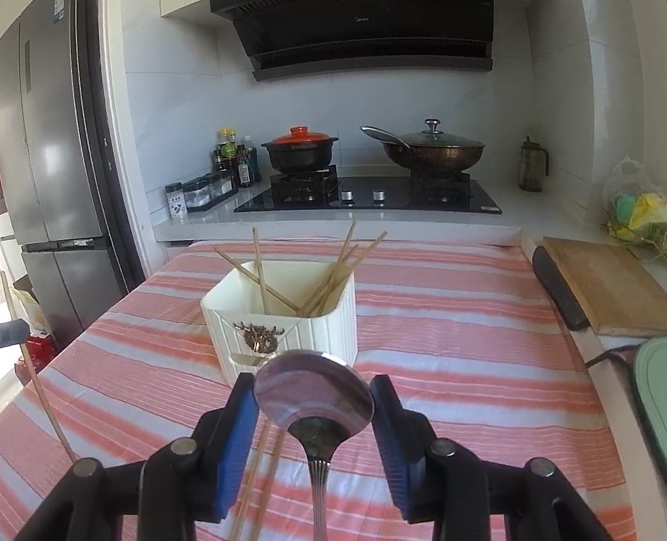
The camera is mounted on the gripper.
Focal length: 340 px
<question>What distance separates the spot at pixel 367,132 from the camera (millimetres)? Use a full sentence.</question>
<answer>Relative to the camera, the spot at pixel 367,132 sits at a depth of 729 mm.</answer>
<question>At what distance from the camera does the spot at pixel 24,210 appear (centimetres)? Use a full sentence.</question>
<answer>Along the camera's viewing axis, the spot at pixel 24,210 is 101.1 cm out.</answer>
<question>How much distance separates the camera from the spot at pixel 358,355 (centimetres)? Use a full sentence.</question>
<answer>Measured from the camera, the spot at pixel 358,355 is 45.1 cm away.</answer>
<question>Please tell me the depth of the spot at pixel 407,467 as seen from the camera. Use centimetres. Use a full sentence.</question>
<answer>The spot at pixel 407,467 appears at a camera distance of 7.1 cm.</answer>
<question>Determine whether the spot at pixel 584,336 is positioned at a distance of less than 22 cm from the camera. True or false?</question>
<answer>false</answer>
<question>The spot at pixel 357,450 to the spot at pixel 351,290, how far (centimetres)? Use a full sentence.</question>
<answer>The spot at pixel 357,450 and the spot at pixel 351,290 sit about 17.7 cm from each other.</answer>
